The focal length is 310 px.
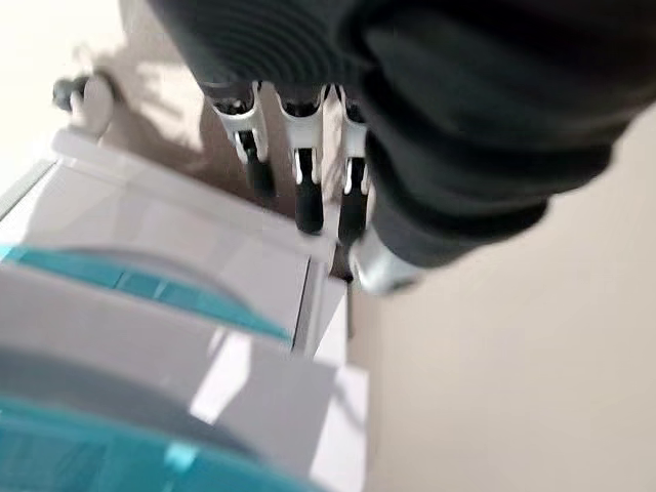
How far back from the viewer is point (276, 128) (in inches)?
26.54

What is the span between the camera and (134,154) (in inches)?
28.86

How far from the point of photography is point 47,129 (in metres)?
0.73

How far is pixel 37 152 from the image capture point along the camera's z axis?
1.803 ft

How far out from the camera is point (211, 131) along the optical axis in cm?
68.0

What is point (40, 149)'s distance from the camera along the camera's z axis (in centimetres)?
55.5

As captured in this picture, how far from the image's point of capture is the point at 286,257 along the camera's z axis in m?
0.65

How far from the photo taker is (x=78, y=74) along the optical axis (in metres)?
0.65
